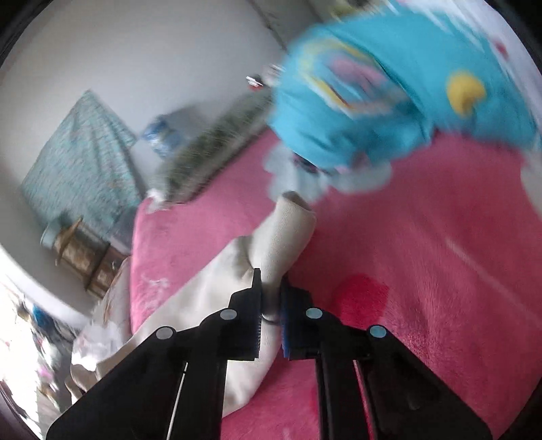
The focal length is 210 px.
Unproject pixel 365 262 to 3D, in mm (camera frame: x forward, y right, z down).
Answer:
(149, 76, 30)

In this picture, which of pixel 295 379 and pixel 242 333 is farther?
pixel 295 379

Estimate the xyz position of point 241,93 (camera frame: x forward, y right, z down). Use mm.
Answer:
(1734, -263, -1269)

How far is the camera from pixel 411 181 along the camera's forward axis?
0.17 m

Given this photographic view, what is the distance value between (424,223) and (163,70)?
6.773ft

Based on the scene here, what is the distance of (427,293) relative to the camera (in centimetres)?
10.6

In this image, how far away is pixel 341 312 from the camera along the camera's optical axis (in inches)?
5.25

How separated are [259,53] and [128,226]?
2144 millimetres

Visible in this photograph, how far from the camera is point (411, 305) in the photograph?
10.8 centimetres

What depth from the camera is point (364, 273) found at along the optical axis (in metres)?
0.14

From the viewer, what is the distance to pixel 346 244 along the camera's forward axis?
0.17 metres

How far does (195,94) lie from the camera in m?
1.54

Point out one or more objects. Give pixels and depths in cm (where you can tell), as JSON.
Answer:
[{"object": "pink blanket", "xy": [423, 288], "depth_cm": 11.0}, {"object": "blue patterned cloth", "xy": [390, 102]}]

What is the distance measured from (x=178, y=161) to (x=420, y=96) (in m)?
0.47

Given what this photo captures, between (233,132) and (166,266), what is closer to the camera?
(166,266)

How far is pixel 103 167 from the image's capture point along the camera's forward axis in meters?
1.35

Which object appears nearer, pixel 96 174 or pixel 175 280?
pixel 175 280

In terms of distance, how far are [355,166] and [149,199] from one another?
56.7 cm
